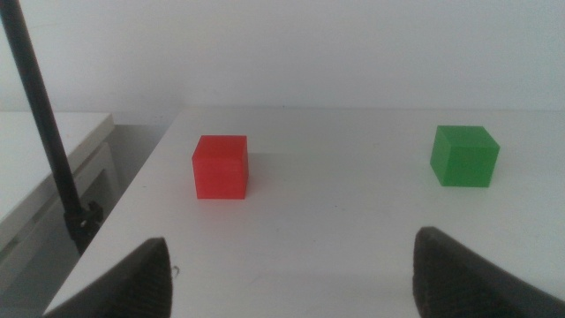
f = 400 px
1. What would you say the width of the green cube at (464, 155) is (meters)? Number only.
0.070
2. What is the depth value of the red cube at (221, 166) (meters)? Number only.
0.402
